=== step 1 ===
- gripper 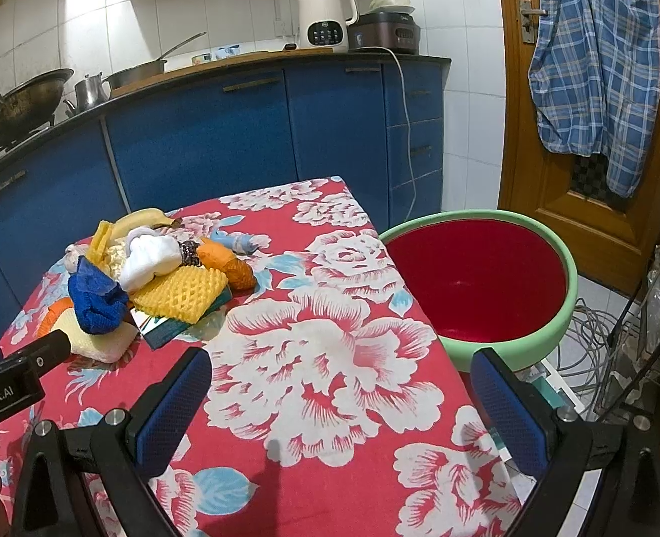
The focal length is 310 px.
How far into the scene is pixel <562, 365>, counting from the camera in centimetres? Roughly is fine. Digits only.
69
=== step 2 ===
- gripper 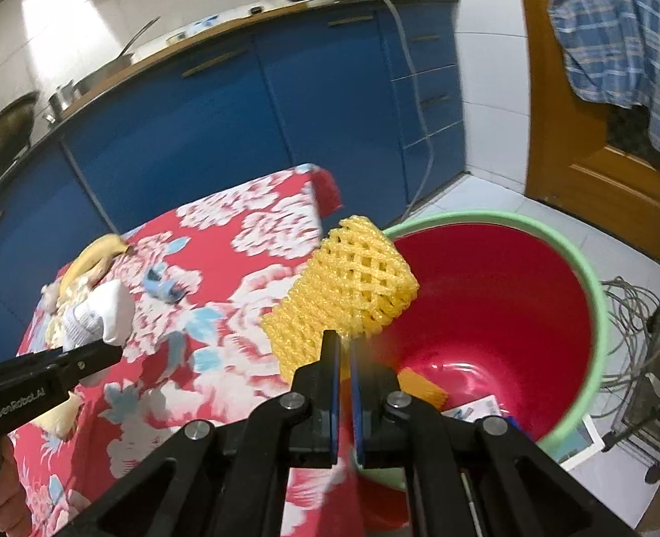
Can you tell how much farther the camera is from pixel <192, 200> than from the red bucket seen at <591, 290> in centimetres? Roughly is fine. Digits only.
49
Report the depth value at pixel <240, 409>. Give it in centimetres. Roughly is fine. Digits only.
18
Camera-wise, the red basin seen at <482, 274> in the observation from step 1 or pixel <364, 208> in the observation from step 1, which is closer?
red basin seen at <482, 274> in the observation from step 1
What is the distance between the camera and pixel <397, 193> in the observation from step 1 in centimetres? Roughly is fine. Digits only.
117
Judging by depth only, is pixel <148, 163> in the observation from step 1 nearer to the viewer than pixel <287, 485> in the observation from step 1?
No
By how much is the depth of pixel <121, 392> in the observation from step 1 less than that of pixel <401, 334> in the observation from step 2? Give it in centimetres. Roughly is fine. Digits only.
20
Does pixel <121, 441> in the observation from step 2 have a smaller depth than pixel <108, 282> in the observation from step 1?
Yes
